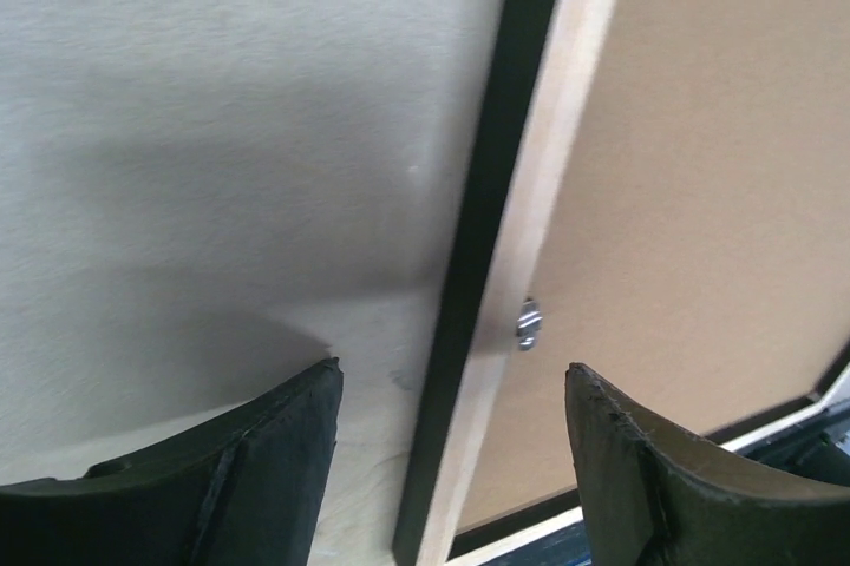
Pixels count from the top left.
the brown backing board at pixel (769, 168) distance from fingertips (centimetres) ... 15.0
